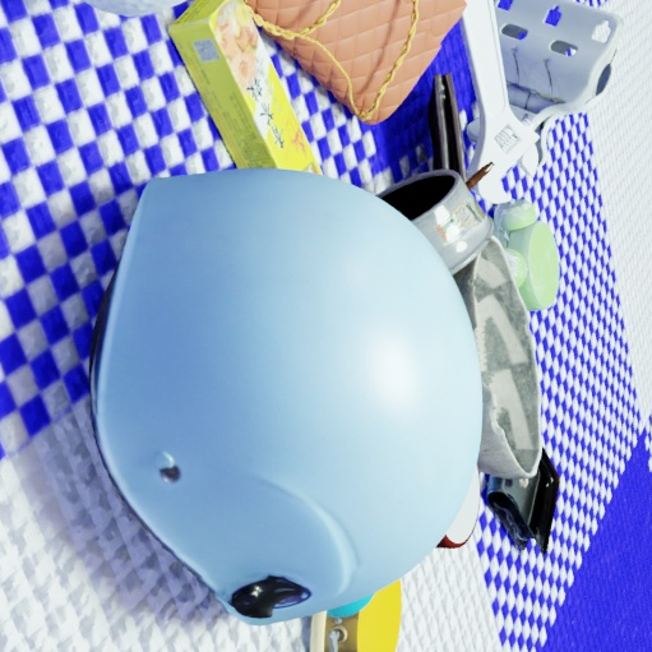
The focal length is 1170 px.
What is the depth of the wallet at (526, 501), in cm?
105.1
